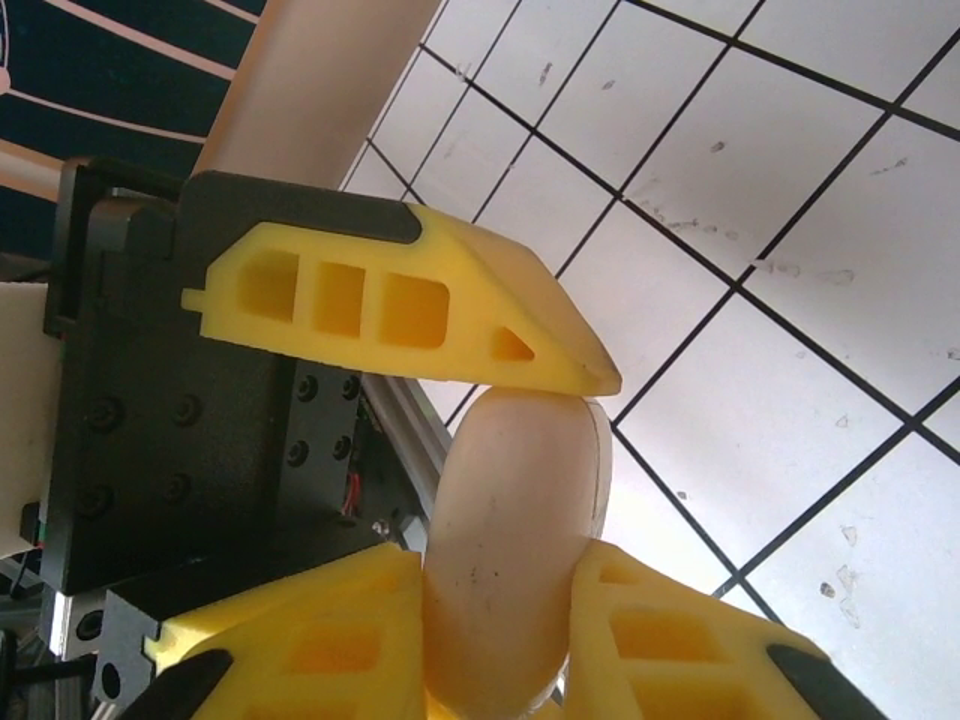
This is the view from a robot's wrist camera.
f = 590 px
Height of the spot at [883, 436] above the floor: 0.0 centimeters
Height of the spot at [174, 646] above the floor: 25.4 centimeters
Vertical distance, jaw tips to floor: 22.1 centimeters
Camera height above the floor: 29.3 centimeters
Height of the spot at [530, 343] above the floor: 23.1 centimeters
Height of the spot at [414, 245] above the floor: 24.3 centimeters
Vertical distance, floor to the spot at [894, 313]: 0.0 centimeters
